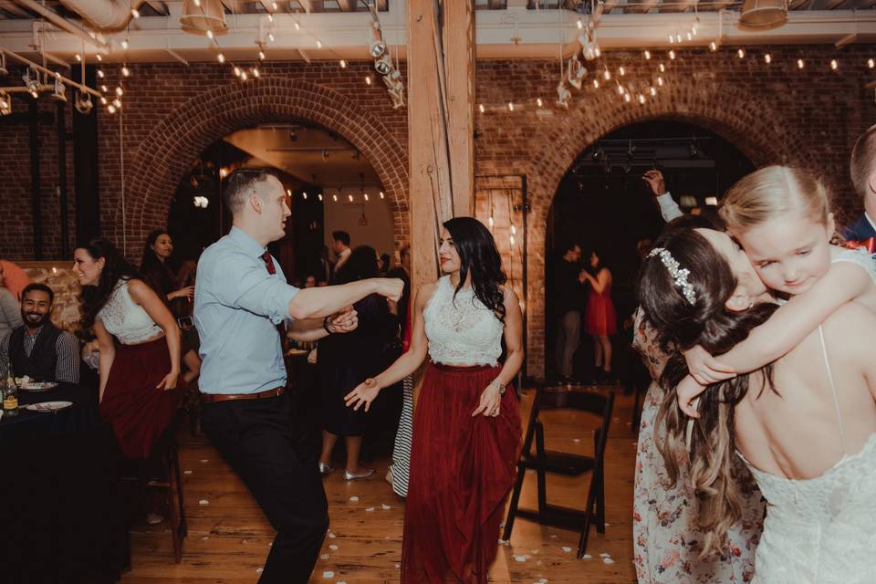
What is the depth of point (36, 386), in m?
3.430
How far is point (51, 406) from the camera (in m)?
2.902
